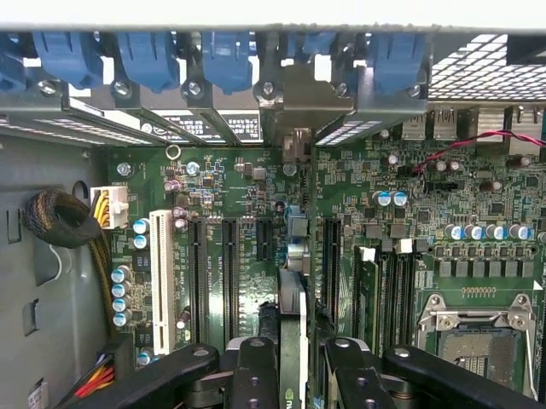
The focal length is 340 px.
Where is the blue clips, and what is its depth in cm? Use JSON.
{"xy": [226, 60], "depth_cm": 8.0}
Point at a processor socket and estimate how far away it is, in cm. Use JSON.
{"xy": [478, 336], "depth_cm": 21.2}
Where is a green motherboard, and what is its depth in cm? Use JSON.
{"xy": [478, 221], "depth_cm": 20.7}
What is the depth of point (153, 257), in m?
0.20
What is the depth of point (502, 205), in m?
0.21
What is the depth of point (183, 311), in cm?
20.8
